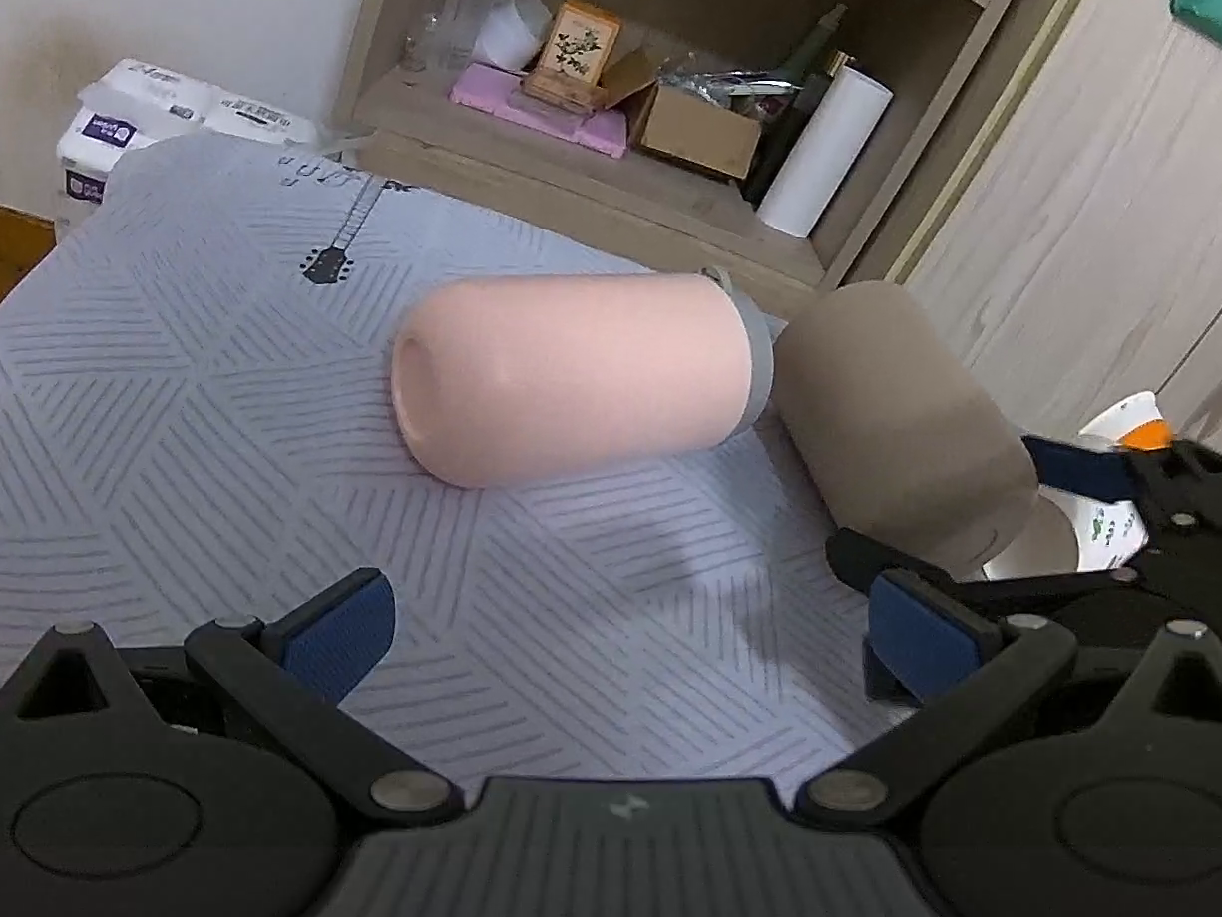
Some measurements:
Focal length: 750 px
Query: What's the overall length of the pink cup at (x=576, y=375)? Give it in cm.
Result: 12.7
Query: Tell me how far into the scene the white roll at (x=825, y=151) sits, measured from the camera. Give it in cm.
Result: 68.6
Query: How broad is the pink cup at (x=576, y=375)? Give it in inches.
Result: 2.4
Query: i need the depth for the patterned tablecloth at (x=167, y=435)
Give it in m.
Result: 0.190
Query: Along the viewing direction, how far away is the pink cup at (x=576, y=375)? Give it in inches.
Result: 8.3
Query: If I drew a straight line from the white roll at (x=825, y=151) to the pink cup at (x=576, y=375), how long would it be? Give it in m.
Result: 0.573
